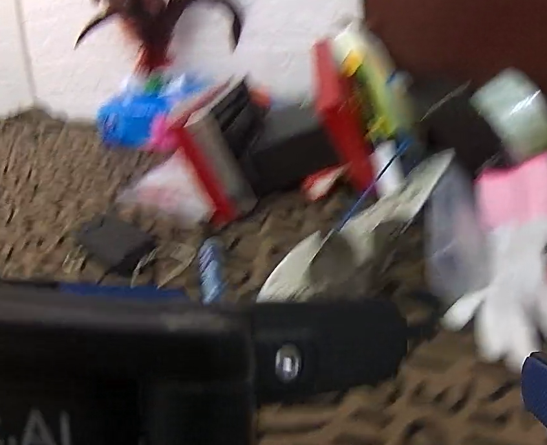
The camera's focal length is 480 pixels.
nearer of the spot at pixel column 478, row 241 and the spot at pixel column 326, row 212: The spot at pixel column 478, row 241
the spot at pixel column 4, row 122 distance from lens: 0.829 m
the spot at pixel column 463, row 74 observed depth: 0.466 m
